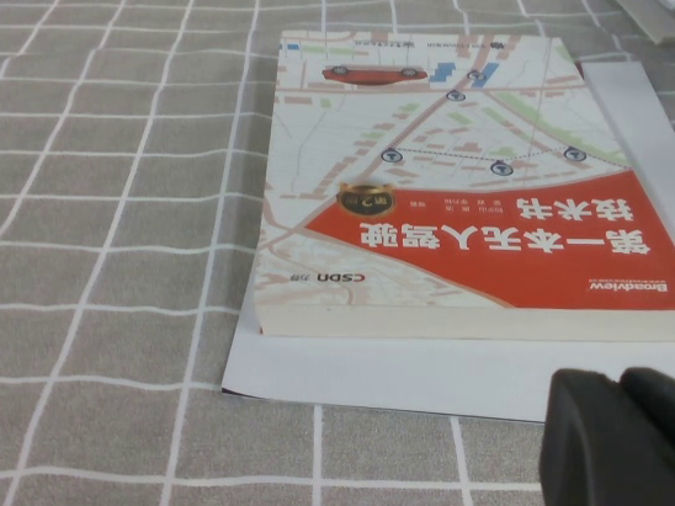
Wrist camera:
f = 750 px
The spot at pixel 117,298 and the red map book at 463,196 sit about 6.1 inches from each other.
The spot at pixel 179,201 and the spot at pixel 561,10 sit about 12.1 inches from each other.
The spot at pixel 456,186 and the spot at pixel 448,352 sit about 3.5 inches from each other.
The spot at pixel 295,108 and the spot at pixel 125,53 sit about 6.1 inches from each other.
